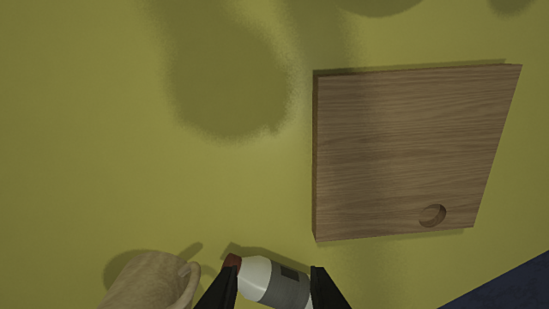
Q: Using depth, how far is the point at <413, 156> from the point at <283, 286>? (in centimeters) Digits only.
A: 19.7
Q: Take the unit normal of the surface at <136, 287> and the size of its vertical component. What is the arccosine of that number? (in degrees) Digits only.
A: 87
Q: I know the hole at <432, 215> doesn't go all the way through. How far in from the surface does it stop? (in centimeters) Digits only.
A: 1.0
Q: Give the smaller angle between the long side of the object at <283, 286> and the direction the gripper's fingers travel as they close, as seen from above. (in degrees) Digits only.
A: 31
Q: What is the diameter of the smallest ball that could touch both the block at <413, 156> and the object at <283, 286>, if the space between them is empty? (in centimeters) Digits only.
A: 5.0
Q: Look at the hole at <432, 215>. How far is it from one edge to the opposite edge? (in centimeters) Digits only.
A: 3.2
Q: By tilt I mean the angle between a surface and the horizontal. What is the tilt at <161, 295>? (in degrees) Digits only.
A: 88
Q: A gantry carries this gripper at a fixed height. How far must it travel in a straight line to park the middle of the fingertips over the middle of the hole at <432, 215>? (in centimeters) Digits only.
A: 20.5
